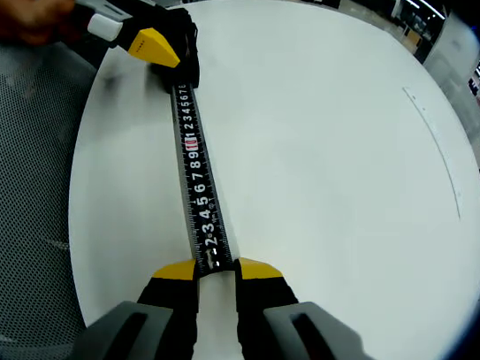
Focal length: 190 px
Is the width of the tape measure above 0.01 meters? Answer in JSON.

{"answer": true}

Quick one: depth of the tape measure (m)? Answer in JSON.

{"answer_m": 0.13}

